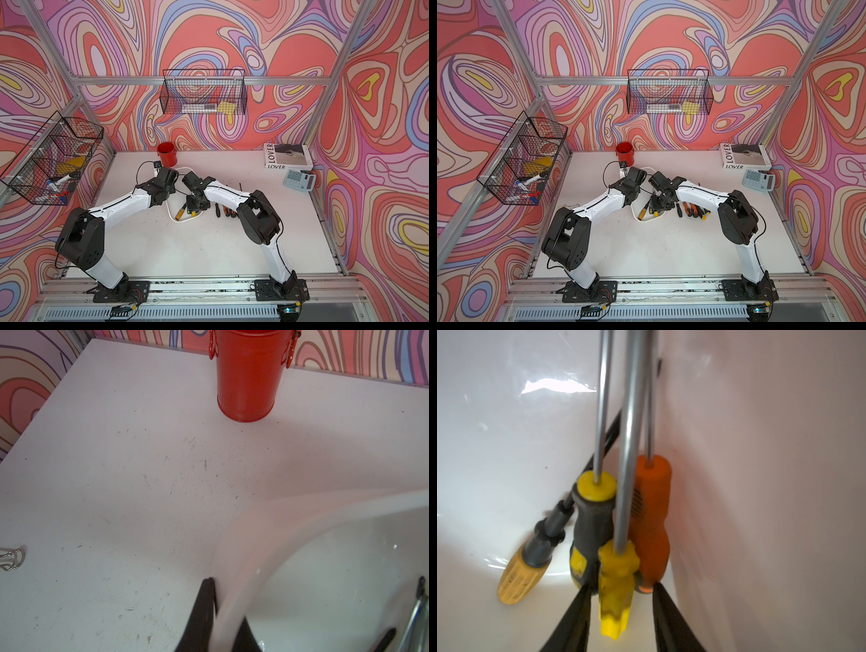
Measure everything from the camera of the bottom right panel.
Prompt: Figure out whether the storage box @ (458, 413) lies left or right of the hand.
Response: It's left for the storage box @ (458, 413).

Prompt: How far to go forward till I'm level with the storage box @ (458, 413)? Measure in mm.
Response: Approximately 36 millimeters.

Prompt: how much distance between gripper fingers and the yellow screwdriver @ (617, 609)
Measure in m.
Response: The fingertips are 0.010 meters from the yellow screwdriver @ (617, 609).

